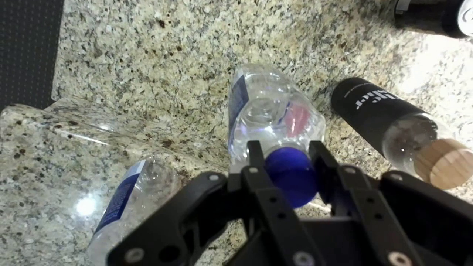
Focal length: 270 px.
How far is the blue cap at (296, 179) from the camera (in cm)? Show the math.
Actual size ≈ 3.3 cm
Endpoints: (278, 149), (309, 201)
Size in the image = √((309 - 278)² + (201 - 149)²) = 61 px
Depth = focal length · actual size / size in the image = 270 · 3.3 / 61 = 14.6 cm
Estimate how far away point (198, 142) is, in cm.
46.2
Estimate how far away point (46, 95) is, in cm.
114.9
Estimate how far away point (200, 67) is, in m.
0.428
